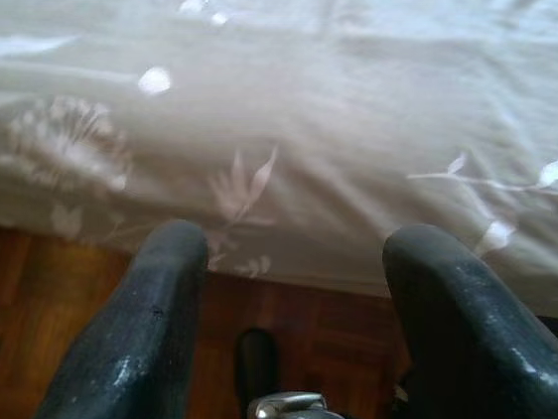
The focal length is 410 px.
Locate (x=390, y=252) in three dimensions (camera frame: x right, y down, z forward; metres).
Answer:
(0.029, 0.011, 0.102)

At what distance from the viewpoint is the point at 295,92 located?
0.279 meters

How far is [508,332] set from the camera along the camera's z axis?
0.061 meters

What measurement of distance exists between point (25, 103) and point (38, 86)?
0.014 m

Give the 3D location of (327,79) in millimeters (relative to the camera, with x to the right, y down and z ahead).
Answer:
(34, -90, 282)

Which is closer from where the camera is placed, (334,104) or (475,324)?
(475,324)

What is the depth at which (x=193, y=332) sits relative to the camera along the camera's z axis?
8.1 centimetres

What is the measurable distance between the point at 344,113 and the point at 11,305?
69.5cm

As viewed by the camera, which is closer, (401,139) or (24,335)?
(401,139)

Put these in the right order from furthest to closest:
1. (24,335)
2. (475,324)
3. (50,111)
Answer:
(24,335) > (50,111) > (475,324)

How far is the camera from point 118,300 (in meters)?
0.066

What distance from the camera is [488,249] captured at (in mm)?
286

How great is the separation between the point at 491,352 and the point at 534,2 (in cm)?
34.0

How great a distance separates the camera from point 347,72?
0.284 m

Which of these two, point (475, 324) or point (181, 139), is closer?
point (475, 324)

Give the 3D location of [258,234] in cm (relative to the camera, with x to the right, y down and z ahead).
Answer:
(-1.5, 1.9, 30.3)

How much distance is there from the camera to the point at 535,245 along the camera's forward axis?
0.285 m

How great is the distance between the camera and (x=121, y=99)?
27.1cm

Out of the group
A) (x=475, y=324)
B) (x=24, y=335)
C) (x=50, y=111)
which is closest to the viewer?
(x=475, y=324)

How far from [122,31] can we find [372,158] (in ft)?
0.637

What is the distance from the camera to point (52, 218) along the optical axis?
0.330 meters

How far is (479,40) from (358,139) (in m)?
0.119

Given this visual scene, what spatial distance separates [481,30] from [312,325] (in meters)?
0.522
